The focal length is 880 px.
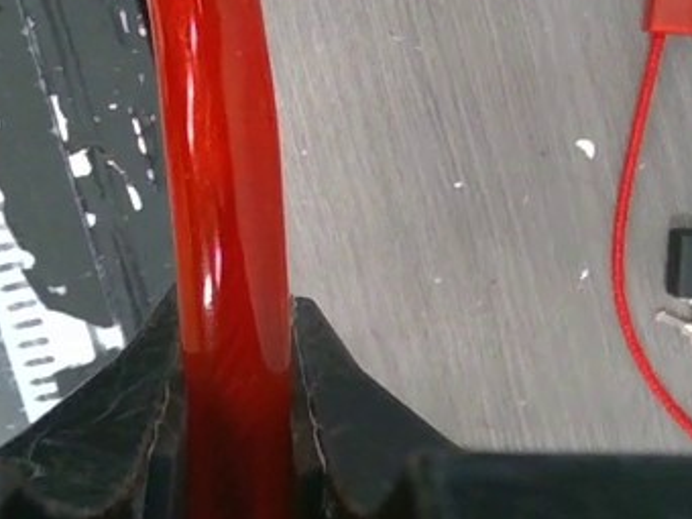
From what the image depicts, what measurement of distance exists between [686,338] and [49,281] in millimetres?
328

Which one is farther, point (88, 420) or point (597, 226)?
point (597, 226)

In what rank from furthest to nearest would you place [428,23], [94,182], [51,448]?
1. [94,182]
2. [428,23]
3. [51,448]

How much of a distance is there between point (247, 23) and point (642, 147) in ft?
1.21

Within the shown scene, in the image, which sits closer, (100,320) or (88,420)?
(88,420)

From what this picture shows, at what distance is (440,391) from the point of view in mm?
467

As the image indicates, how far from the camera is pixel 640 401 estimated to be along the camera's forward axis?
0.46m

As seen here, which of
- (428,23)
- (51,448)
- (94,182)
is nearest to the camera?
(51,448)

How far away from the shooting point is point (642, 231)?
440mm

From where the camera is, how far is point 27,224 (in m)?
0.46

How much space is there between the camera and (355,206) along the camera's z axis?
447mm

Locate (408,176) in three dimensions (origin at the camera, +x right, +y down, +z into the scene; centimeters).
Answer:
(3.0, -4.2, 44.2)

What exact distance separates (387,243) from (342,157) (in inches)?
1.93

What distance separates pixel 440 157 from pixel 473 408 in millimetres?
131

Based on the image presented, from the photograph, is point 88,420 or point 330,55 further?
point 330,55

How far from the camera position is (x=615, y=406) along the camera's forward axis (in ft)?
1.51

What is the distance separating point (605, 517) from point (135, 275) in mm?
446

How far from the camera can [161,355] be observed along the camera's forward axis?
0.345 feet

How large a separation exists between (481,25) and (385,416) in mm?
360

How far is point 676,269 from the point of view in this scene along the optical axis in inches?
16.89

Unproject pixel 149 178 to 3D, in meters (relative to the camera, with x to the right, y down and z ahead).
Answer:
(-0.103, -0.043, 0.451)

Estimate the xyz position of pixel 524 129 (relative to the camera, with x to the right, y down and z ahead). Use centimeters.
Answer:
(8.5, -6.4, 43.3)

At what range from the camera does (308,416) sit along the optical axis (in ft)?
0.30
